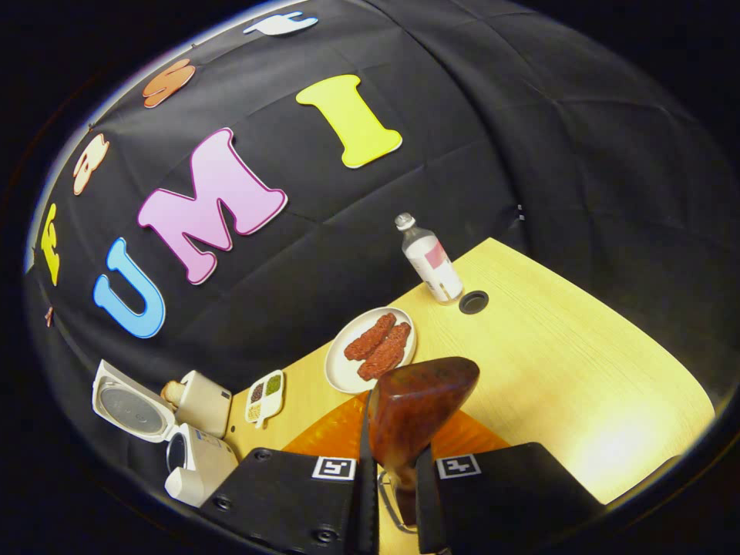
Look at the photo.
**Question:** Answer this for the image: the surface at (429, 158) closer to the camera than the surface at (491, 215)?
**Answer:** Yep.

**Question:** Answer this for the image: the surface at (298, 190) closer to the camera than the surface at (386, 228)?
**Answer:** Yep.

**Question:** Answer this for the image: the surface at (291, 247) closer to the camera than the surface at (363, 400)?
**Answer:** Nope.

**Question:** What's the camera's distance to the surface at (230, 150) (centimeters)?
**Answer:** 44.3 centimeters.

